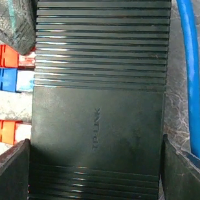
[request] Give me the range from the camera to point [40, 24]. Answer in centimeters. Return JSON.
[reply] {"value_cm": 13.9}
[request] Give me the range from the camera to point [104, 176]. Answer in centimeters. Return JSON.
[reply] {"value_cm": 13.3}
[request] Give me the range from the camera to point [115, 149]. Answer in centimeters. Return JSON.
[reply] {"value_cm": 13.3}
